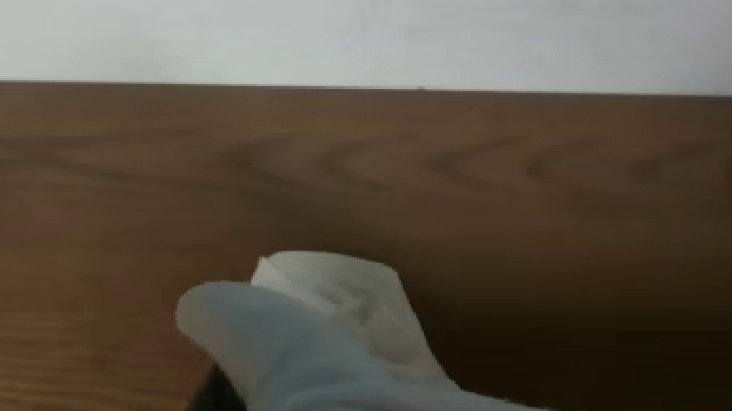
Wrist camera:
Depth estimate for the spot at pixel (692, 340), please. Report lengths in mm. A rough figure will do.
612 mm.
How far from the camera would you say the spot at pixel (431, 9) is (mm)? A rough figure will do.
Somewhere near 660 mm.
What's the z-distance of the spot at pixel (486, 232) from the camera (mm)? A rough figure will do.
About 650 mm from the camera.
